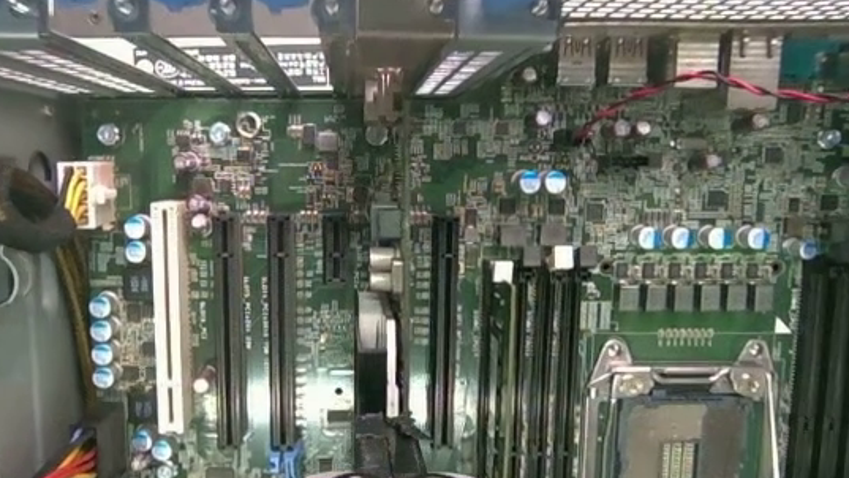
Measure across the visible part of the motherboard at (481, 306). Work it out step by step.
Actual span ≈ 27.6 cm
Edges: (91, 284), (798, 325)
Span in the image = √((798 − 91)² + (325 − 284)²) = 708 px
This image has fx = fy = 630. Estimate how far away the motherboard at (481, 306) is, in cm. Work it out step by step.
Depth = focal length × actual span ÷ span in the image = 630 × 27.6 ÷ 708 = 24.6 cm
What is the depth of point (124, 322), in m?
0.239
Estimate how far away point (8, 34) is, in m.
0.123
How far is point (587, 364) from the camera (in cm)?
24.2
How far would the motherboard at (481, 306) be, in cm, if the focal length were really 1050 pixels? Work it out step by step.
Depth = focal length × actual span ÷ span in the image = 1050 × 27.6 ÷ 708 = 40.9 cm
